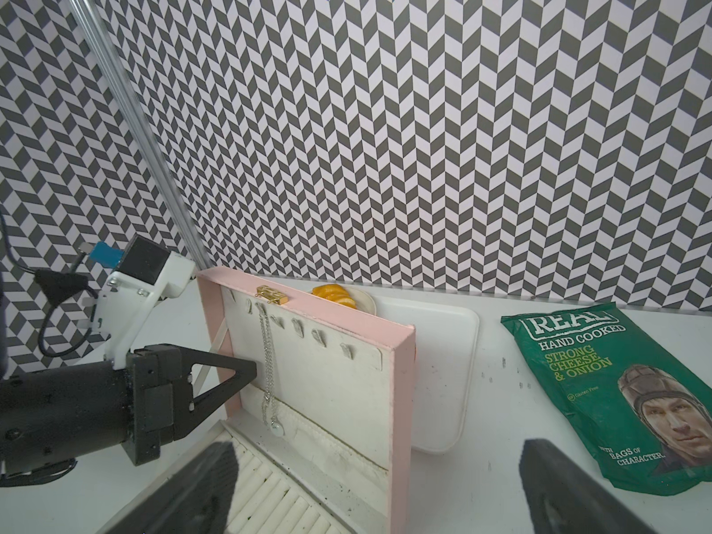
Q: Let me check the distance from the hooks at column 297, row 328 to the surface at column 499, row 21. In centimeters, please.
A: About 45 cm.
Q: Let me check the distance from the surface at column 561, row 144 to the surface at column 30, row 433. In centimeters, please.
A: About 61 cm.
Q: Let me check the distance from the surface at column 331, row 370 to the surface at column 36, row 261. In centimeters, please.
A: About 69 cm.
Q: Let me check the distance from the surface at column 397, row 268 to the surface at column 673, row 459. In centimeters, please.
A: About 45 cm.
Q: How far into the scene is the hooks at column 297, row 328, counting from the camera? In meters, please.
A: Approximately 0.24 m.
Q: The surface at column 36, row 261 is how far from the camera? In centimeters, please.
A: Estimated at 58 cm.
